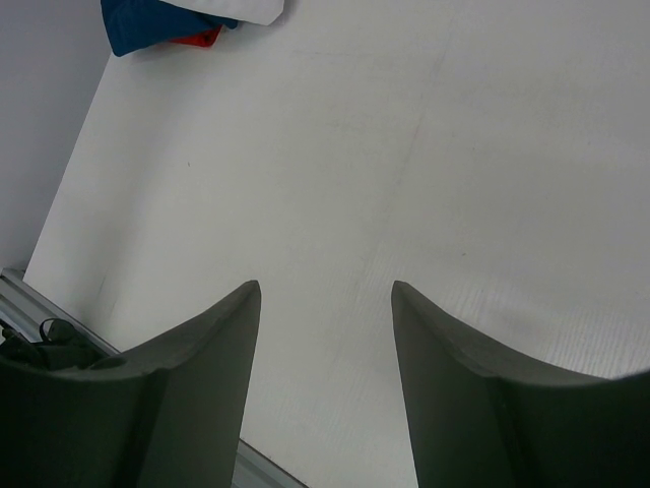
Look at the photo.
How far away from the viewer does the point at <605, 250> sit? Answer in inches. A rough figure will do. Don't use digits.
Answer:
Twelve inches
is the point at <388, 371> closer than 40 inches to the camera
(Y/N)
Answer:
Y
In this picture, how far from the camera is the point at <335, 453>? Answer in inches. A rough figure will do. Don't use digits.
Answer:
Fifteen inches
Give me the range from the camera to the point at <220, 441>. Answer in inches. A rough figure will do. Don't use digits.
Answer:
Four inches
